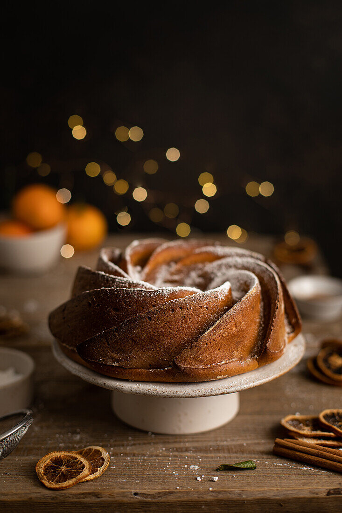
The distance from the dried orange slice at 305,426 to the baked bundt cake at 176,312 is 18.0 centimeters.
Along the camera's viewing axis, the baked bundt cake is 71.8 centimeters out.
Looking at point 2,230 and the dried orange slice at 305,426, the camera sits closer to the dried orange slice at 305,426.
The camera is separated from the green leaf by 72.0 centimeters.
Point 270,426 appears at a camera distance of 78.7 centimeters.
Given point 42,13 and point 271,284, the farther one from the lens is point 42,13.
